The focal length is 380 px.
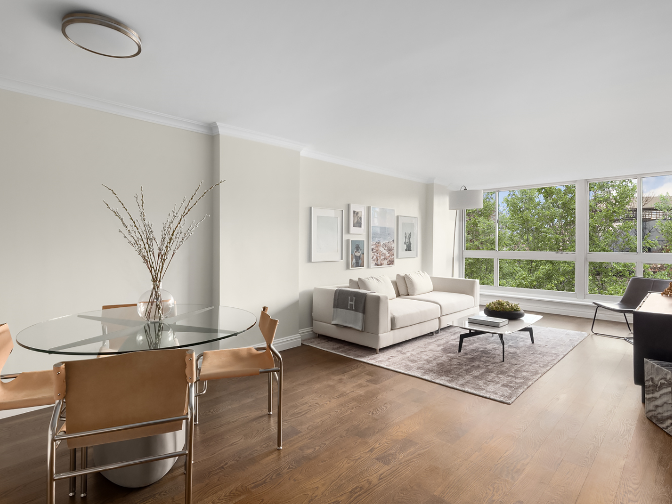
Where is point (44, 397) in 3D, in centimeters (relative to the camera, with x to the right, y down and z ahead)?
(-145, 72, 184)

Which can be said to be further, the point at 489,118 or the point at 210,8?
the point at 489,118

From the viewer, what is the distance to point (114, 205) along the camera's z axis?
3.23 metres

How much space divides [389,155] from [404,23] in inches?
125

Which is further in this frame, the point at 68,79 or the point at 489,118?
the point at 489,118

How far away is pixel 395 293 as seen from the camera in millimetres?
5670

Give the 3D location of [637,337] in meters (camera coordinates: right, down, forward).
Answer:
(2.37, 0.67, 3.02)

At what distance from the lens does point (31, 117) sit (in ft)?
9.28

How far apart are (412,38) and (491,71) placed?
754mm

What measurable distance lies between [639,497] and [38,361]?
12.9 feet

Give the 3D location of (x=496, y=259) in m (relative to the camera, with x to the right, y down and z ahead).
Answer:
(3.22, 0.15, 7.68)

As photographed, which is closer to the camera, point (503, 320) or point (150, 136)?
point (150, 136)

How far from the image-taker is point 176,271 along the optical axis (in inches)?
143

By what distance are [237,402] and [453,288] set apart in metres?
4.24

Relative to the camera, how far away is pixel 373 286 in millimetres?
5019

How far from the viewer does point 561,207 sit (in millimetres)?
7004

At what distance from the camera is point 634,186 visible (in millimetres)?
6308

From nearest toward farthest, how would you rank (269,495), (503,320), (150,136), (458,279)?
(269,495)
(150,136)
(503,320)
(458,279)

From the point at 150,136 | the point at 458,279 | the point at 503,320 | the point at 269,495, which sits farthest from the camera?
the point at 458,279

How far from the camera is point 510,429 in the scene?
2.62 meters

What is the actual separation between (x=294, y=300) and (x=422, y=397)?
1.99m

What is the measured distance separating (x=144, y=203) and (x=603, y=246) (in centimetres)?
705

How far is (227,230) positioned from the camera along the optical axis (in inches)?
154
